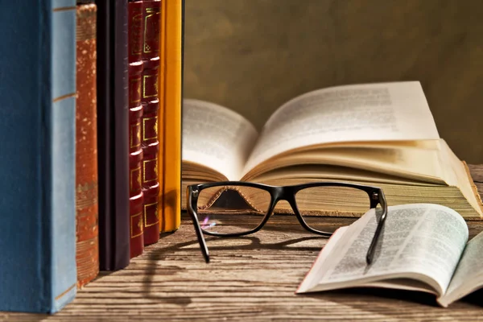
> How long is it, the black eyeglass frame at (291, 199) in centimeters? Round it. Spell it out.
Fourteen centimetres.
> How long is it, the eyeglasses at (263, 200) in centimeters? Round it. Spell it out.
Fourteen centimetres.
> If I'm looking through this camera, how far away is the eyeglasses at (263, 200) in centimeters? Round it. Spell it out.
Eighty-three centimetres.
